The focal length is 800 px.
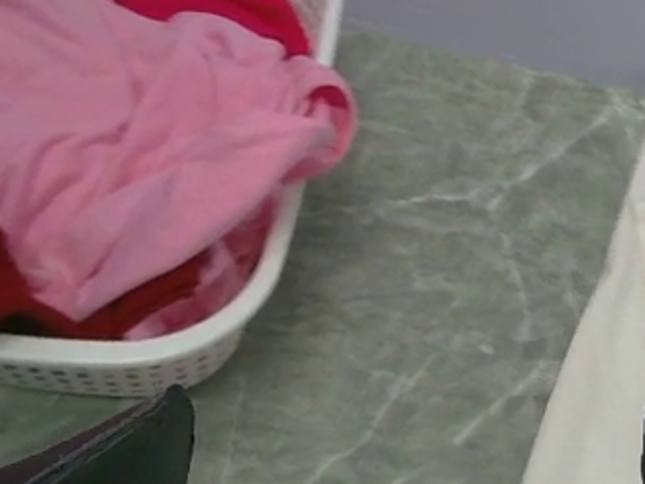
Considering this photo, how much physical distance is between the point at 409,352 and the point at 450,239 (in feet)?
0.303

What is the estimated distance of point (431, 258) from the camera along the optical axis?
51.3 cm

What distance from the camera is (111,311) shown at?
1.263 feet

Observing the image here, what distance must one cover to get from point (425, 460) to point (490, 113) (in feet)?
0.947

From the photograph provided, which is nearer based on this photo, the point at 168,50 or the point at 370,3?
the point at 168,50

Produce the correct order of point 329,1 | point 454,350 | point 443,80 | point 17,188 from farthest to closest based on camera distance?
point 443,80 > point 329,1 > point 454,350 > point 17,188

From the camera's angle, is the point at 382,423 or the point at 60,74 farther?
the point at 60,74

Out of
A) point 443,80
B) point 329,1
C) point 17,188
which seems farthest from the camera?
point 443,80

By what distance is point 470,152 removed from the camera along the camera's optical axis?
1.889ft

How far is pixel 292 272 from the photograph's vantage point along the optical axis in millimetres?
500

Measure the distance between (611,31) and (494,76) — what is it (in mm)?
95

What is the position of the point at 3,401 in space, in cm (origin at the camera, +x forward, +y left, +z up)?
(43.7, 16.4, -8.4)

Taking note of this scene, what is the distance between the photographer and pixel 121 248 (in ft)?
1.276

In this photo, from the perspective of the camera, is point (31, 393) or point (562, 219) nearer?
point (31, 393)

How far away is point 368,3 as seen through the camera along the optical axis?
2.081 feet

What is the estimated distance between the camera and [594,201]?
554mm

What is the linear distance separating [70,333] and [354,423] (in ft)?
0.511

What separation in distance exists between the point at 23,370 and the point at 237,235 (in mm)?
119

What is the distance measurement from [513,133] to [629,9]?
0.424ft

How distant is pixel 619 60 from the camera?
0.623 m

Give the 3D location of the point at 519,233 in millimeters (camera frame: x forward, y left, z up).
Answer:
(532, -133, 6)

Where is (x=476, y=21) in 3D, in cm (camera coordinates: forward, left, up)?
(62.5, -12.0, 17.0)

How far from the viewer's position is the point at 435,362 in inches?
18.31
